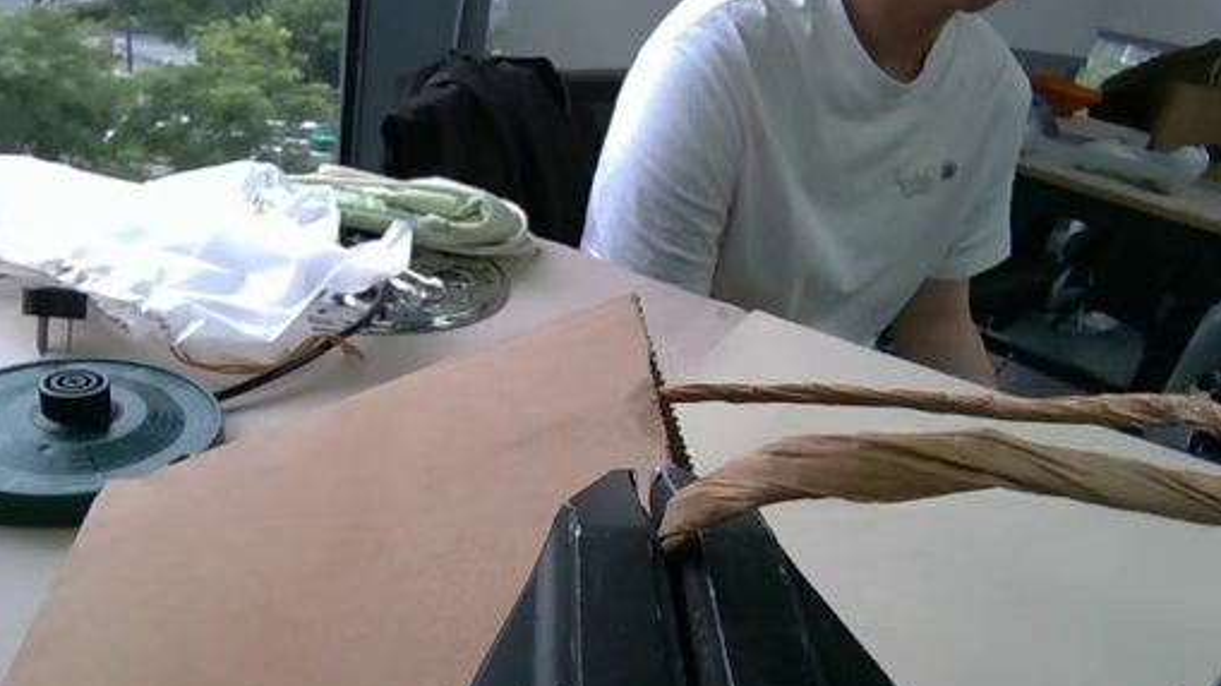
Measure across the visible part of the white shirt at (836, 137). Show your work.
True size ≈ 39.0 cm
Edge pixels: (634, 70), (1011, 196)
Size in pixels = √((1011 − 634)² + (196 − 70)²) = 397 px
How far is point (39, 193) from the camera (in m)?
0.576
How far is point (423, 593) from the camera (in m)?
0.136
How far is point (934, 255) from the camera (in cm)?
91.5
